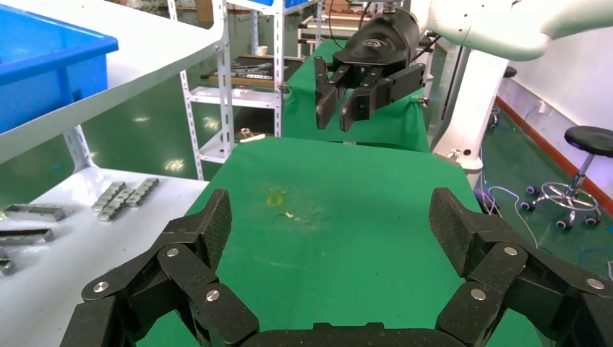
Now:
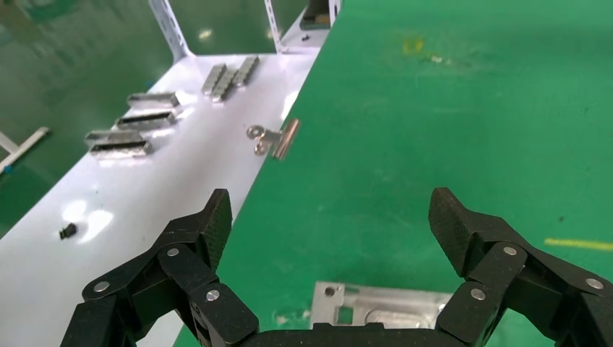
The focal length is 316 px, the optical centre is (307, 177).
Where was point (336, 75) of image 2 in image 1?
hidden
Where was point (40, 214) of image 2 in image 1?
out of view
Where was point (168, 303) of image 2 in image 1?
on the gripper
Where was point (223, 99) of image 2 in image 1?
[111, 219]
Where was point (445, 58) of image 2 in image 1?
[295, 215]
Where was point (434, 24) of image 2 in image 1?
[296, 182]
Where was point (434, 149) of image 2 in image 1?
[261, 302]
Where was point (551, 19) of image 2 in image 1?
[375, 191]
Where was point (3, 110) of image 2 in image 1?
out of view
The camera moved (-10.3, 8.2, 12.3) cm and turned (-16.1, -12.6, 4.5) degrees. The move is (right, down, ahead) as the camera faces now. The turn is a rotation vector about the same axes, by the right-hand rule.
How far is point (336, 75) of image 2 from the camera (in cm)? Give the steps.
Match in image 1: hidden, so can't triangulate
Depth ~ 50.4 cm
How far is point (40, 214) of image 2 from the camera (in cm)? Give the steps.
Match in image 1: out of view, so can't triangulate
Depth ~ 55.8 cm
